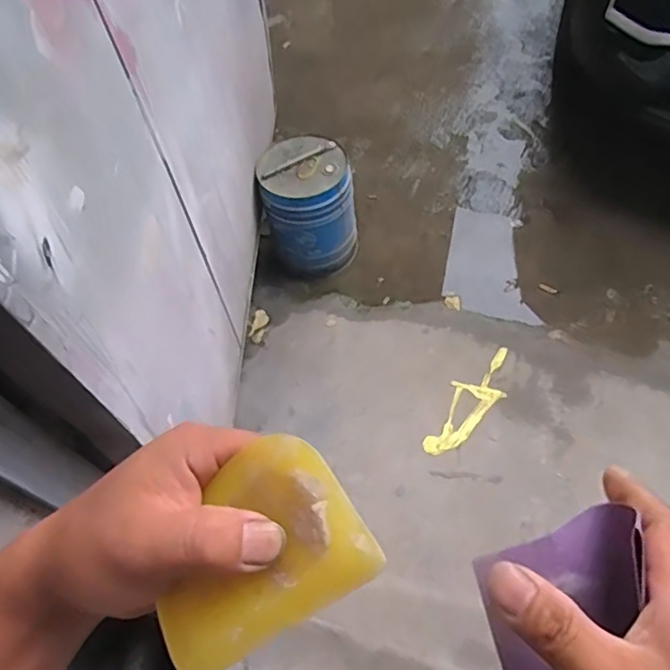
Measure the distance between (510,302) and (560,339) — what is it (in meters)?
0.184

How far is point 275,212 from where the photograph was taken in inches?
65.56

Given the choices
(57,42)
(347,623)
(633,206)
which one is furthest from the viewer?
(633,206)

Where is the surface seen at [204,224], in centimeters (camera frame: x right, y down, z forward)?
(-26.6, -22.5, 120.7)

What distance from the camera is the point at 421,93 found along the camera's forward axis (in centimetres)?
234.9

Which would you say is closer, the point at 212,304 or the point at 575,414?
the point at 212,304

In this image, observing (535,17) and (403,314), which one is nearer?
(403,314)

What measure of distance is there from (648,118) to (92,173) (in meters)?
1.813

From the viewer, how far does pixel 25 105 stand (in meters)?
0.612

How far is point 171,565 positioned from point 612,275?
1.872 m

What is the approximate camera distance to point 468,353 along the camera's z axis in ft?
5.409

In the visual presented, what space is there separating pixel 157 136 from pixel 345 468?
828 millimetres

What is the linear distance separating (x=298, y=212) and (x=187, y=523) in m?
1.503

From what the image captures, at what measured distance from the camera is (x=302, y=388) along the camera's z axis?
5.164ft

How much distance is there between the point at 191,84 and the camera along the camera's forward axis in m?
1.185

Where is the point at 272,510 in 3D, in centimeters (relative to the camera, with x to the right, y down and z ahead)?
(-2.4, 6.9, 23.2)

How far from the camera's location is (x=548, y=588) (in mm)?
234

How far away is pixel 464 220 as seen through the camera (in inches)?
76.19

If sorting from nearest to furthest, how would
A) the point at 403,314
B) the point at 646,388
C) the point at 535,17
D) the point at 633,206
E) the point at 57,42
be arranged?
the point at 57,42
the point at 646,388
the point at 403,314
the point at 633,206
the point at 535,17

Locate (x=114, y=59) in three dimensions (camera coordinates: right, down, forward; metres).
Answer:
(-0.303, -0.378, 0.812)

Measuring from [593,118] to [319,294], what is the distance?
3.633 ft

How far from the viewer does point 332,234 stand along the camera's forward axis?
1.737 metres

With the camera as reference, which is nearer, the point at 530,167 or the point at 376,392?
the point at 376,392
